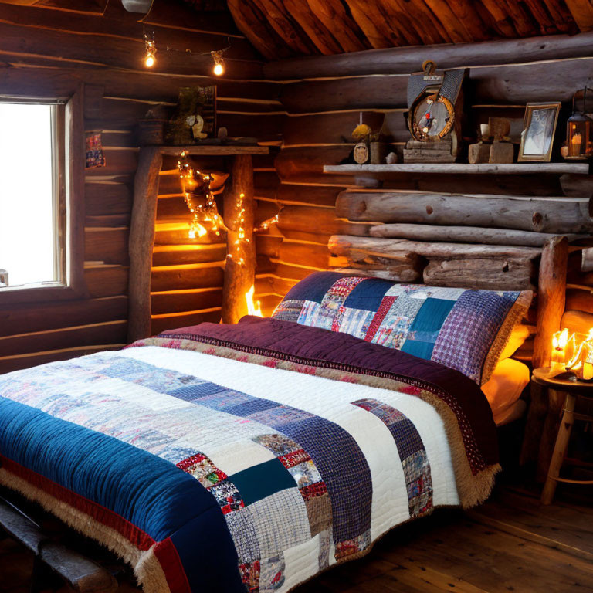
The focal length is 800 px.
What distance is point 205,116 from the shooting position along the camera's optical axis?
16.5 feet

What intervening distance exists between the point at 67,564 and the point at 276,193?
366cm

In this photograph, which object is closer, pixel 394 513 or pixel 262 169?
pixel 394 513

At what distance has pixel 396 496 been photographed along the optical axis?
309 centimetres

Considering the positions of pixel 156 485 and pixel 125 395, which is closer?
pixel 156 485

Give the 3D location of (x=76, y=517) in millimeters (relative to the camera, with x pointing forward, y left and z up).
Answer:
(2799, 773, -779)

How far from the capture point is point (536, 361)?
166 inches

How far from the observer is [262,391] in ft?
11.3

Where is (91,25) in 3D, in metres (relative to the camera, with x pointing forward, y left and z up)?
(4.72, 1.22, 1.61)

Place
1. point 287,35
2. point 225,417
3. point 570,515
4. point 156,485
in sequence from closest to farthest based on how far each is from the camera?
point 156,485
point 225,417
point 570,515
point 287,35

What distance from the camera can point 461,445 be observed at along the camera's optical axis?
11.2 feet

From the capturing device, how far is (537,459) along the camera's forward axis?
412 cm

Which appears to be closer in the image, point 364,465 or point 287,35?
point 364,465

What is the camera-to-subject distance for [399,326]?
4082 mm

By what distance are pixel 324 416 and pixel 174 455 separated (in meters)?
0.68

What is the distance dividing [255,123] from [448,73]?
64.6 inches

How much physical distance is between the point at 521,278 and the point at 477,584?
171 cm

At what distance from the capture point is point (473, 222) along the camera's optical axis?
4.50 metres

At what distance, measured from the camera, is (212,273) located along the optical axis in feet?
18.3

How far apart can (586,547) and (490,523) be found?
426mm

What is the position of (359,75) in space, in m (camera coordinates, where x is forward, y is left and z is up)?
(5.09, -0.40, 1.42)

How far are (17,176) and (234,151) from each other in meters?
1.33

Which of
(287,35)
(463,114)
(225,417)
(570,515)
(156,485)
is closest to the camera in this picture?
(156,485)
